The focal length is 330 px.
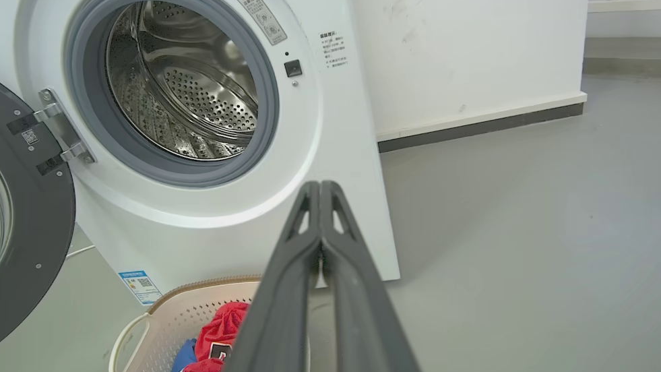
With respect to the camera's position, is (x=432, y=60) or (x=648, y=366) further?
(x=432, y=60)

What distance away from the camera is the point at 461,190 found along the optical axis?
3.039ft

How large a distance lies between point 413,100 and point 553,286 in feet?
2.193

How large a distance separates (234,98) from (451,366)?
2.578 feet

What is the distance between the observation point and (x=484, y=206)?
33.69 inches

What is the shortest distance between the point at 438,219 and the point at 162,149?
66.4 centimetres

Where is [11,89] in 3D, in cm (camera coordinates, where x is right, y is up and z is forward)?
(-49.4, 14.8, 46.8)

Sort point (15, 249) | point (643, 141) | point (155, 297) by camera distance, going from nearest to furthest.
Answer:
point (15, 249)
point (155, 297)
point (643, 141)

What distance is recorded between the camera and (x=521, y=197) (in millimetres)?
849

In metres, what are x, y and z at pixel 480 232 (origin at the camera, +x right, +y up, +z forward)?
(0.348, -0.107, 0.790)

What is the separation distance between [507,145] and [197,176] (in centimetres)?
92.9

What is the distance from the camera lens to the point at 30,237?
493 mm

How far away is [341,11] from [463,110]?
806 millimetres

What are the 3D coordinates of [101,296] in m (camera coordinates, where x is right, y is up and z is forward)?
(-0.648, -0.314, 0.905)

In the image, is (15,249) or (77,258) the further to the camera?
(77,258)

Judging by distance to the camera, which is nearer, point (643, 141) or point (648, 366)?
point (648, 366)

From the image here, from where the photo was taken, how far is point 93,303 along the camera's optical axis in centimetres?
88.3

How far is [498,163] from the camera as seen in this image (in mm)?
991

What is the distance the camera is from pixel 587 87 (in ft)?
4.050

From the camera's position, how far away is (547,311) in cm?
60.0

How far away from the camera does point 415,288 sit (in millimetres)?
701

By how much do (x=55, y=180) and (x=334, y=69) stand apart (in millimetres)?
490

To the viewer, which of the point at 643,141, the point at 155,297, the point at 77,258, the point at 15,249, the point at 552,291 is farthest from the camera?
the point at 77,258
